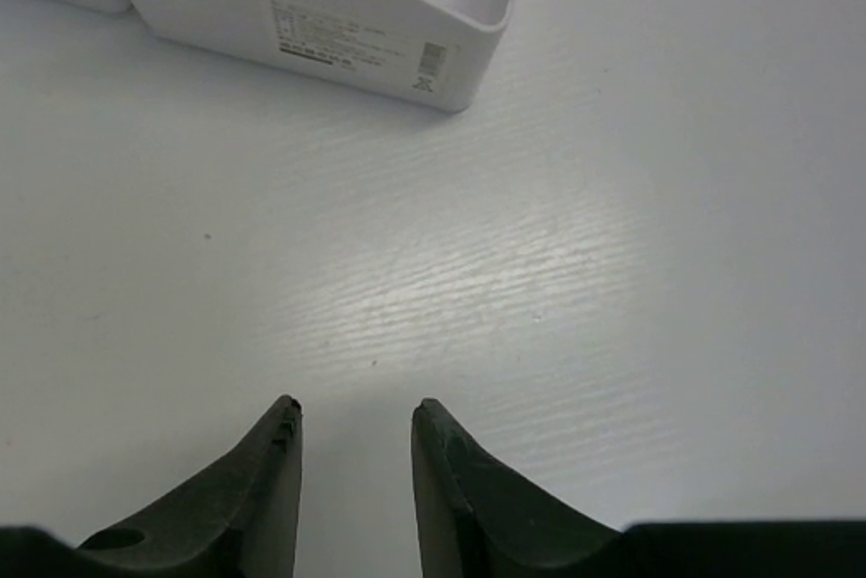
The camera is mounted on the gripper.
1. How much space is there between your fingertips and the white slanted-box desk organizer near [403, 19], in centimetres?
The white slanted-box desk organizer near [403, 19] is 13.3 centimetres away.
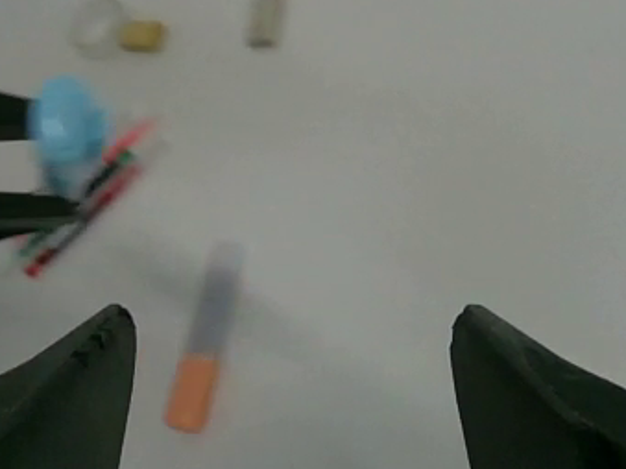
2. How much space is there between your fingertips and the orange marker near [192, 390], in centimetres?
The orange marker near [192, 390] is 29.7 centimetres away.
